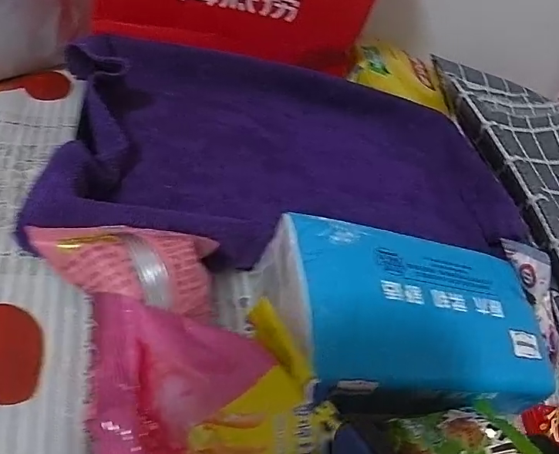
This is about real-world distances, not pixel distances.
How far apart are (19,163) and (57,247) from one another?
136 millimetres

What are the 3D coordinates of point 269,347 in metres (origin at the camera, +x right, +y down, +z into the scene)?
(-0.003, 0.039, 0.154)

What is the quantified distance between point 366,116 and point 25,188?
30.0cm

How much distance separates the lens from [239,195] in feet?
0.98

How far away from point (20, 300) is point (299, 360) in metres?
0.14

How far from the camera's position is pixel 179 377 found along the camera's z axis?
12.9 cm

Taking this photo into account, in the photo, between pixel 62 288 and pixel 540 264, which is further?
pixel 540 264

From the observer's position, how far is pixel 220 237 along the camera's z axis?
0.749ft

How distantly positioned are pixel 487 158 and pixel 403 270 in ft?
0.90

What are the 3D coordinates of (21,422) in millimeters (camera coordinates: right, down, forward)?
(-101, 79, 159)

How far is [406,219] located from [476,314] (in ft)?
0.46

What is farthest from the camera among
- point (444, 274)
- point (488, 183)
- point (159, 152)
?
point (488, 183)

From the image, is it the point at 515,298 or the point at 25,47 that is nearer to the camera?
the point at 515,298

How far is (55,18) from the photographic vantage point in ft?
1.08

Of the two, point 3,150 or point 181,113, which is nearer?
point 3,150

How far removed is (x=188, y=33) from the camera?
1.184 ft

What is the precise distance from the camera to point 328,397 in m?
0.17

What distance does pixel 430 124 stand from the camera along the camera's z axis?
0.44 metres

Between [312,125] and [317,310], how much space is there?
0.24m

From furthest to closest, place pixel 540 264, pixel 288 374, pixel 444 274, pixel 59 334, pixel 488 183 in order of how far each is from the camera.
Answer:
pixel 488 183
pixel 540 264
pixel 444 274
pixel 59 334
pixel 288 374

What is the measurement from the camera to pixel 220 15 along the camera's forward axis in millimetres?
356

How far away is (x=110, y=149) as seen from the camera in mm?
267

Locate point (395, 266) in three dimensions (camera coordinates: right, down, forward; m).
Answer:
(0.054, 0.017, 0.215)
